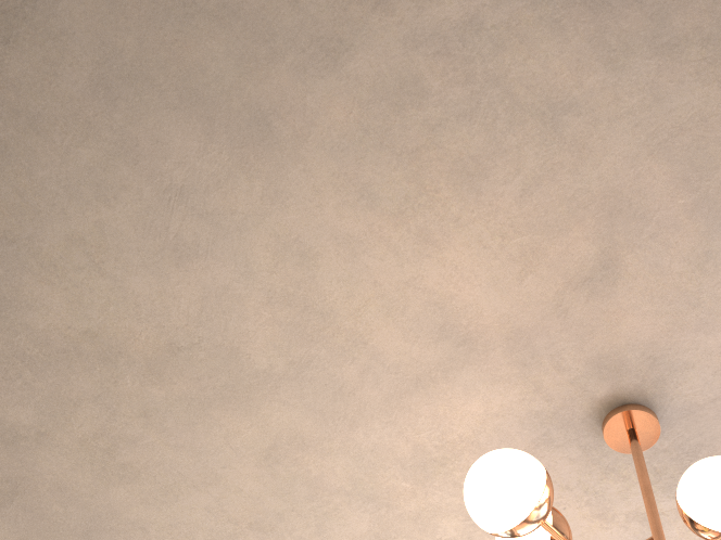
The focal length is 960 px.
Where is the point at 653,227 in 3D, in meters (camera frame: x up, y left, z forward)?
(0.12, -0.81, 2.68)

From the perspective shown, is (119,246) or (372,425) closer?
(119,246)

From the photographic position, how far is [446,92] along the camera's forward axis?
8.35 feet

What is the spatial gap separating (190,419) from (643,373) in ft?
4.73

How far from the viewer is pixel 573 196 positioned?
265 centimetres

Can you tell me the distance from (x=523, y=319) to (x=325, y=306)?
0.59 metres

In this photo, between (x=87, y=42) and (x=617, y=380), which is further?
(x=617, y=380)

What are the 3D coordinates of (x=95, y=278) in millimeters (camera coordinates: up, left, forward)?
(-25, 809, 2903)

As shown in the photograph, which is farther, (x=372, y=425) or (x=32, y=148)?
(x=372, y=425)

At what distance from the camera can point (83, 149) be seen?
8.88 ft

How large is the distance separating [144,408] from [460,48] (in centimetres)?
154

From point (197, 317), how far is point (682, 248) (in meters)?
1.43

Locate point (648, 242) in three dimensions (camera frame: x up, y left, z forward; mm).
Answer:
(75, -801, 2697)

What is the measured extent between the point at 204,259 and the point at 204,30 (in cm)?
67

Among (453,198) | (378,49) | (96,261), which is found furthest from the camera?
(96,261)

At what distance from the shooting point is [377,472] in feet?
10.4

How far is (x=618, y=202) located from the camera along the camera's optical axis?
265 cm

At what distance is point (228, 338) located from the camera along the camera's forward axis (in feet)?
9.73

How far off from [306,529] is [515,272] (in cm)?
123

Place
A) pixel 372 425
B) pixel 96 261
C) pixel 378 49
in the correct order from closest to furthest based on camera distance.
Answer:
pixel 378 49
pixel 96 261
pixel 372 425

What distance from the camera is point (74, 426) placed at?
319 cm

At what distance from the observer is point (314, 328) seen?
292 cm

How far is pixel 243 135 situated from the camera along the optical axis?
8.69 ft
